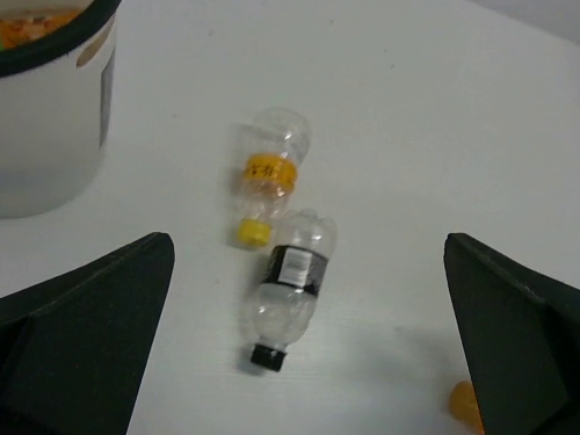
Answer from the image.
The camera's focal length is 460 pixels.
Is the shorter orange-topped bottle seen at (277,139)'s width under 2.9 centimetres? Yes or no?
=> no
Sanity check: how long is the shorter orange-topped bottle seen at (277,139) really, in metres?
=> 0.147 metres
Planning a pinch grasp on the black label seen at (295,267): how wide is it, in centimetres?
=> 3.6 centimetres
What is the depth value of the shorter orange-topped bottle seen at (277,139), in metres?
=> 0.463 metres
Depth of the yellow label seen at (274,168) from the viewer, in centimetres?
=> 45.7 centimetres
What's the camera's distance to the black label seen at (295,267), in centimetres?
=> 42.2 centimetres
